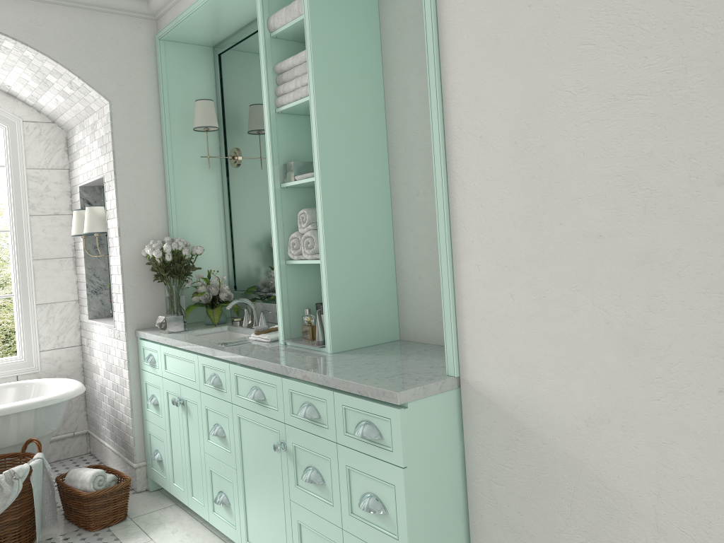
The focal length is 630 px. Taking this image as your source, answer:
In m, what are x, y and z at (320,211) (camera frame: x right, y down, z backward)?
(-0.20, -0.16, -3.03)

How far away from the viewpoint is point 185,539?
12.0 ft

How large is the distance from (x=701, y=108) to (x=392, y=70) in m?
1.81

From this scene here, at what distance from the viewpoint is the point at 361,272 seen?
10.3 feet

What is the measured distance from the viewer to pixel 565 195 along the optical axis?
1980 mm

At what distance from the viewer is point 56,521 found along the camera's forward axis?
386 centimetres

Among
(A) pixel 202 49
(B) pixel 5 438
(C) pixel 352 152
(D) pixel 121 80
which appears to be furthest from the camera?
(A) pixel 202 49

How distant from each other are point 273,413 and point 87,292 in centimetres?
287

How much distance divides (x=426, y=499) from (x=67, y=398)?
3.03 meters

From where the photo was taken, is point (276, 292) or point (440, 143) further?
point (276, 292)

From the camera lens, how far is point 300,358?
297 cm

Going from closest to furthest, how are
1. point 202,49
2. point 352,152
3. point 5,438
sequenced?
point 352,152
point 5,438
point 202,49

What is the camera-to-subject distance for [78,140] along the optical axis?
5.04 metres

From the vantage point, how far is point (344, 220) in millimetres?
3093

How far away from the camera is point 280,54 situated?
3.42m

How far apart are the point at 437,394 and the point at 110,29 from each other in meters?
3.55

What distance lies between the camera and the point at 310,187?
11.4 ft

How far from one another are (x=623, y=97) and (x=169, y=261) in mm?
3240

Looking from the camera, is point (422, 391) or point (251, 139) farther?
point (251, 139)

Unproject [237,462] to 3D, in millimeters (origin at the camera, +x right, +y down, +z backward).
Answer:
(-646, 1133, -3263)

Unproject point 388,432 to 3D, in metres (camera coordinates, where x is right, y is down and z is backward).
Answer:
(0.10, 0.68, -2.28)

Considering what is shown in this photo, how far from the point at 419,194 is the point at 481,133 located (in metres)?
0.90

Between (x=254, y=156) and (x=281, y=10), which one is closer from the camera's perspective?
(x=281, y=10)
